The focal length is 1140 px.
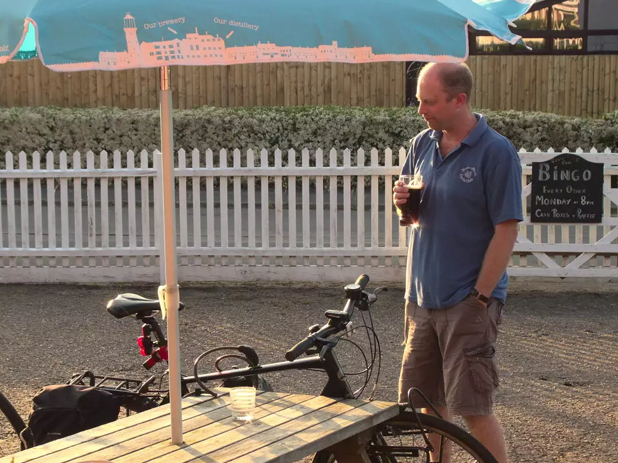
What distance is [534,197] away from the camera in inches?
423

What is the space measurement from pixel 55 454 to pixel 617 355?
5.58 metres

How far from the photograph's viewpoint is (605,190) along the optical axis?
10647 millimetres

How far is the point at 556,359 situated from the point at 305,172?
364 cm

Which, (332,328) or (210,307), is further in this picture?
(210,307)

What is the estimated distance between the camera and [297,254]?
1120 cm

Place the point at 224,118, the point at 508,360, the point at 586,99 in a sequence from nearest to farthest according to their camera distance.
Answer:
the point at 508,360, the point at 224,118, the point at 586,99

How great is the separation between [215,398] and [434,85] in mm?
1587

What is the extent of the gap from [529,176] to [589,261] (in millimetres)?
1063

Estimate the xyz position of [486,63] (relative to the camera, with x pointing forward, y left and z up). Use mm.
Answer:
(23884, -3717, 3501)

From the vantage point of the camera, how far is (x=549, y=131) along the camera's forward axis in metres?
20.4

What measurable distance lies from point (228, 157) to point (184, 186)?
814 centimetres

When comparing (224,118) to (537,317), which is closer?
(537,317)

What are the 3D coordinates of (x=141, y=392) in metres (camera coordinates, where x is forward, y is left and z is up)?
(4.93, 0.73, -0.70)

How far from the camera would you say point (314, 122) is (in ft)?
66.2

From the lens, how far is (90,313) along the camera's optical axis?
993 cm

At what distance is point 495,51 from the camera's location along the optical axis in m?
27.4

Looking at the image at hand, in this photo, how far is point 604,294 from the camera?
35.5 ft

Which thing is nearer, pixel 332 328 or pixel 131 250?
pixel 332 328

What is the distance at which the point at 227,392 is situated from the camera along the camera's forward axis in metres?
4.62

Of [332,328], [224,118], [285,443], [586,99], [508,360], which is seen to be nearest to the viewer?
[285,443]

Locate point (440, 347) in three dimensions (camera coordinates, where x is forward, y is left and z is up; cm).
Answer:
(494, -57, -51)

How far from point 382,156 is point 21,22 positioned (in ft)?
53.8
